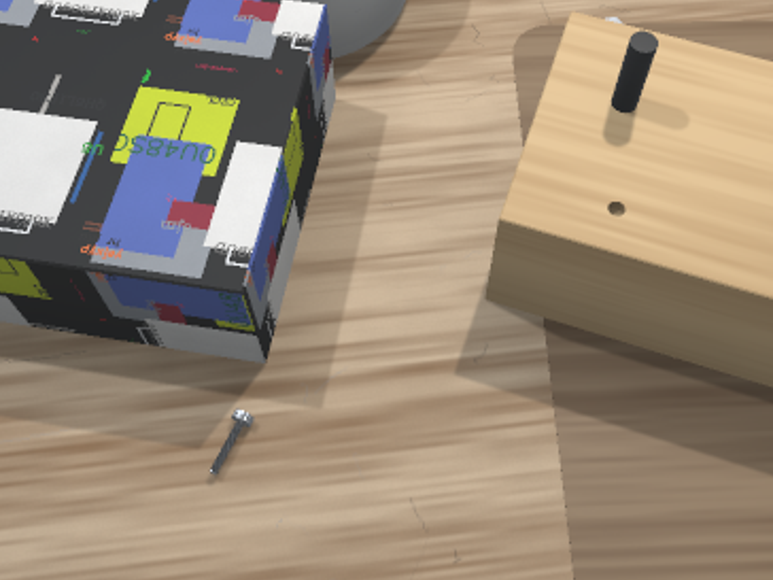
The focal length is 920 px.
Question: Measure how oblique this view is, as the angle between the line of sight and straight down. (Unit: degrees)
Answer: 27°

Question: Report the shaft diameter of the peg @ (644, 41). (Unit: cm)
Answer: 0.9 centimetres

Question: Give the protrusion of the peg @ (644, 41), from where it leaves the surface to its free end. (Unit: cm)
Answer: 3.0 centimetres

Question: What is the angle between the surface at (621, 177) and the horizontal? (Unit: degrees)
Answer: 0°

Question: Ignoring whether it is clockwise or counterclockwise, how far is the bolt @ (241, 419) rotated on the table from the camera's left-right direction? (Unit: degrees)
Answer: 66°

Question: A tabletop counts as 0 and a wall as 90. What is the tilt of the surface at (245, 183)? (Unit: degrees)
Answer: 0°

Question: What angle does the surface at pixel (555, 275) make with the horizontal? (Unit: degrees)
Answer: 90°

